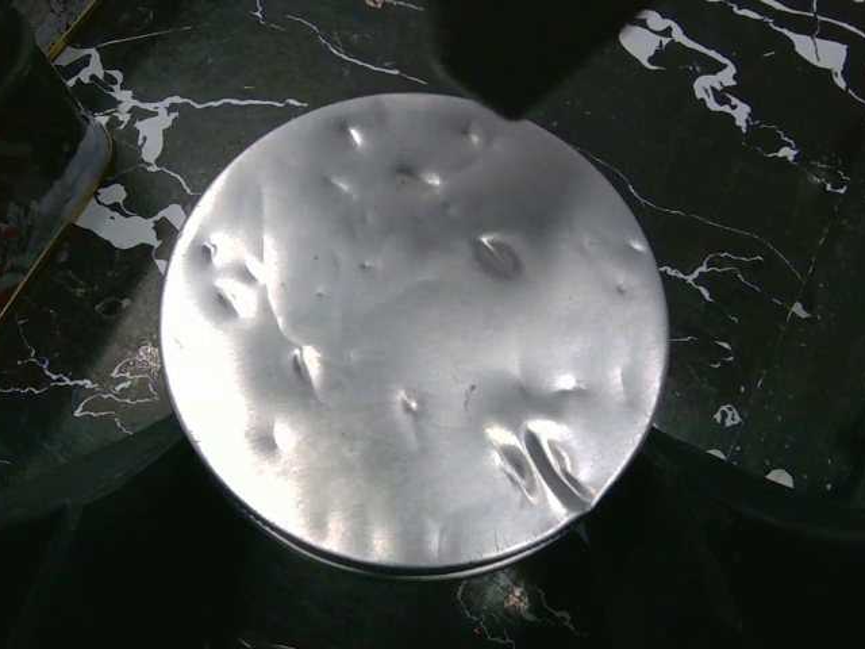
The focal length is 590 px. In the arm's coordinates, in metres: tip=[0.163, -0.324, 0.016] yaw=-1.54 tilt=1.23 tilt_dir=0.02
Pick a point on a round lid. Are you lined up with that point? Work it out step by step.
Round lid: at (414, 311)
Spot straight below the gripper: (408, 399)
Error right in the image ≈ 0.000 m
Error up in the image ≈ -0.001 m
Image right, in the arm's axes = (cos(yaw), sin(yaw)) = (cos(-1.54), sin(-1.54)) = (0.031, -1.000)
Image up, in the arm's axes = (-sin(yaw), cos(yaw)) = (1.000, 0.031)
Move = error right · image right + error up · image up = 0.000 · (0.031, -1.000) + (-0.001) · (1.000, 0.031) = (-0.001, 0.000) m
Goal = tip + move = (0.163, -0.324) + (-0.001, 0.000) = (0.162, -0.324) m
Distance to move = √((-0.001)² + 0.000²) = 0.001 m
Lined up (within 0.02 m)? 0.001 < 0.02, so yes
